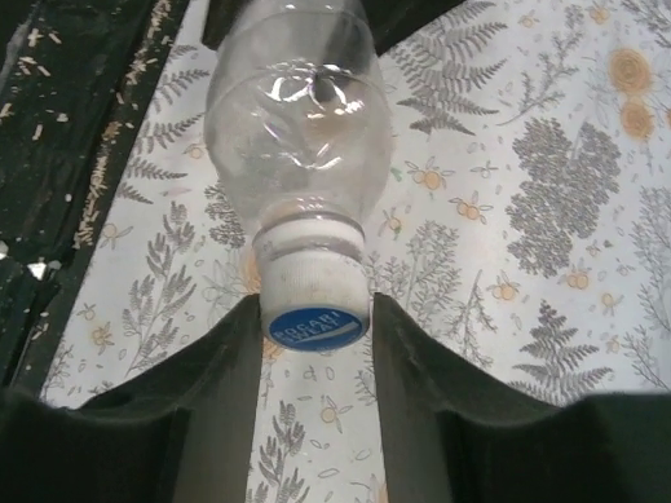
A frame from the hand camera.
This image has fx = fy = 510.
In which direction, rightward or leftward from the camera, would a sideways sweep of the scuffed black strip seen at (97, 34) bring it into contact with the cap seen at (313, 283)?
rightward

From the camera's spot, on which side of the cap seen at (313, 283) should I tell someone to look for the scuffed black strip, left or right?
left

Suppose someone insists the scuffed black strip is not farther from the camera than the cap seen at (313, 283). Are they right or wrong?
wrong

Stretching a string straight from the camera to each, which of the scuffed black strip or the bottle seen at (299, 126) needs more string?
the scuffed black strip

